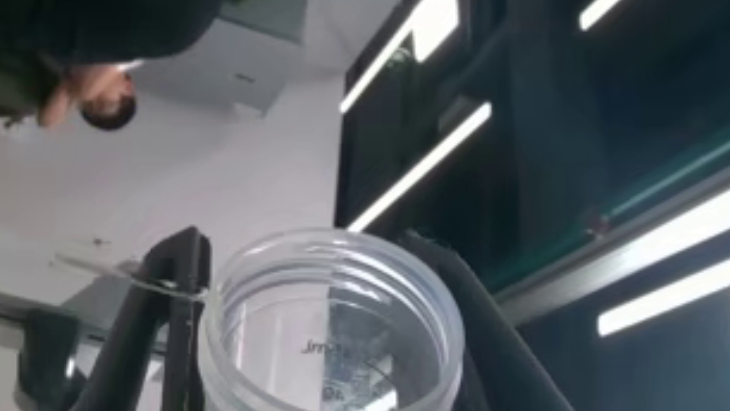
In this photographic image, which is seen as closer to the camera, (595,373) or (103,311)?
(103,311)

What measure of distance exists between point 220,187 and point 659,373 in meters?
2.101

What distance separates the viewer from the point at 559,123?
4044 mm

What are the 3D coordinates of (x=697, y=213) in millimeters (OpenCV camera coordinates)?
(1144, 42, 2937)

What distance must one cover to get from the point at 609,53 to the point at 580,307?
1.344 metres

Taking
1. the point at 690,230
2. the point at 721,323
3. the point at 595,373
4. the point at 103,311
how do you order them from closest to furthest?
1. the point at 103,311
2. the point at 690,230
3. the point at 721,323
4. the point at 595,373

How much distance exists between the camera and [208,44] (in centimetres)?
341.7

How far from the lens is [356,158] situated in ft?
17.441

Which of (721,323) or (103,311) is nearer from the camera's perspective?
(103,311)

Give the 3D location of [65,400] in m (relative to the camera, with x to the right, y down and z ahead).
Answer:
(-0.728, 0.470, 1.768)

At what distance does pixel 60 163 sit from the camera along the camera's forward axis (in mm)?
3377

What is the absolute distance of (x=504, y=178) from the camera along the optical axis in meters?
4.700

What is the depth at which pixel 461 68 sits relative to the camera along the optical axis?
5.127 meters

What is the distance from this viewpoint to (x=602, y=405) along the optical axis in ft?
12.031

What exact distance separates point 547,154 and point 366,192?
155.2cm

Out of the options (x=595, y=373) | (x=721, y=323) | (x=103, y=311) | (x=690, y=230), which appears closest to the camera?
(x=103, y=311)

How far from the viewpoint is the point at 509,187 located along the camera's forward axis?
464.6 cm

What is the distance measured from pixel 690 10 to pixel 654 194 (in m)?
1.222

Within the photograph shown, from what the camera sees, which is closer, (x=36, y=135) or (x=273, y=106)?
(x=36, y=135)

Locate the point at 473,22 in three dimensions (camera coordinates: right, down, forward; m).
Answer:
(0.648, -1.128, 5.193)

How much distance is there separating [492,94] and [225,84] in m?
1.772

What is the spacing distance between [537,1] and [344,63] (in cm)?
106.0

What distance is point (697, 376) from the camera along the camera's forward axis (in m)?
3.315
